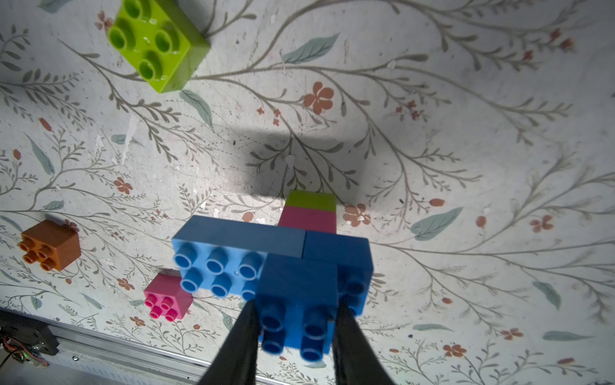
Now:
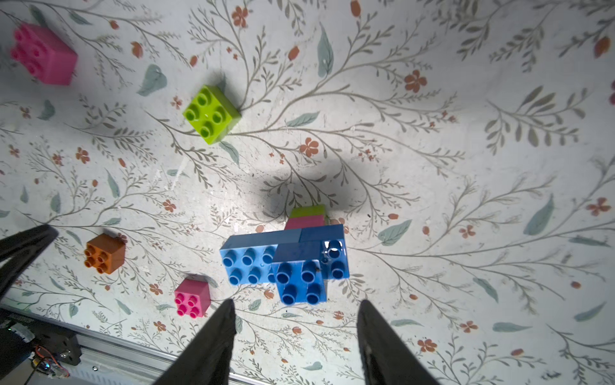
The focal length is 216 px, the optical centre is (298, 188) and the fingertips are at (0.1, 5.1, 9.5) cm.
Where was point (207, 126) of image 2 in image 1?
[151, 59]
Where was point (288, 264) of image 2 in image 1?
[283, 300]
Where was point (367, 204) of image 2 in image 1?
[400, 185]
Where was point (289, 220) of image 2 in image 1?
[286, 210]
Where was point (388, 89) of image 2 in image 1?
out of view
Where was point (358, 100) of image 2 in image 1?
[405, 12]
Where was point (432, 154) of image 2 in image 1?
[517, 109]
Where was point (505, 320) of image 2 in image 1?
[562, 329]
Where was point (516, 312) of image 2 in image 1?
[579, 320]
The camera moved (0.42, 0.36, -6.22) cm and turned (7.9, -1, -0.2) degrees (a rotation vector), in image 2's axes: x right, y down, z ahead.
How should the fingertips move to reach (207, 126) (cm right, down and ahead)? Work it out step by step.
In image 1: (151, 59)
Lens distortion: small
Corrected for the turn = (151, 59) rotated by (-7.9, 1, 0.2) degrees = (166, 97)
Disparity in x = 166 − 207 = -41 px
Pixels from centre = 166 − 298 = -132 px
Depth = (focal length × move right − pixels from centre × move ahead) / disparity = (216 × 0.42 − (-132) × (-6.22)) / (-41) = (90.72 − 821.04) / (-41) = -730.32 / (-41) = 17.8 cm
Right of the camera ≈ -7.5 cm
Down from the camera ≈ -4.8 cm
Offset = (right, down, depth) − fingertips = (-7.5, -4.8, 17.8) − (0.1, 5.1, 9.5) = (-7.6, -9.9, 8.3) cm
Would closing now pinch that exact spot? no
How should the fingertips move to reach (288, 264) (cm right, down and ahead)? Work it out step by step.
In image 1: (283, 300)
Lens distortion: small
Corrected for the turn = (283, 300) rotated by (-7.9, 1, 0.2) degrees = (285, 341)
Disparity in y = 341 − 264 = 77 px
Pixels from centre = 341 − 188 = 153 px
Depth = (focal length × move down − pixels from centre × move ahead) / disparity = (216 × 0.36 − 153 × (-6.22)) / 77 = (77.76 − (-951.66)) / 77 = 1029.42 / 77 = 13.4 cm
Right of the camera ≈ -0.6 cm
Down from the camera ≈ 4.4 cm
Offset = (right, down, depth) − fingertips = (-0.6, 4.4, 13.4) − (0.1, 5.1, 9.5) = (-0.7, -0.7, 3.9) cm
Would closing now pinch that exact spot? no
